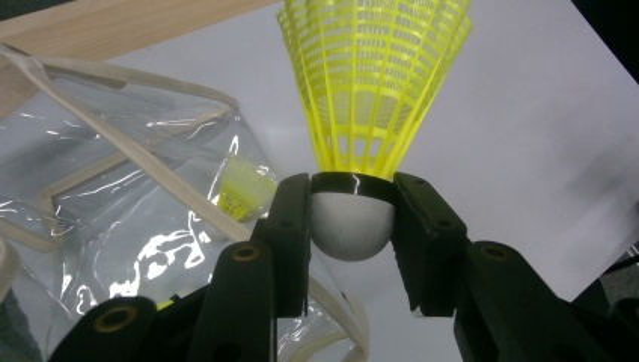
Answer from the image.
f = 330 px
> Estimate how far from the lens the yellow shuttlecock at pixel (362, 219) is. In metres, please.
0.093
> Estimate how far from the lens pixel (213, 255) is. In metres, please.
0.325
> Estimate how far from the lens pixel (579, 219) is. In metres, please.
0.418
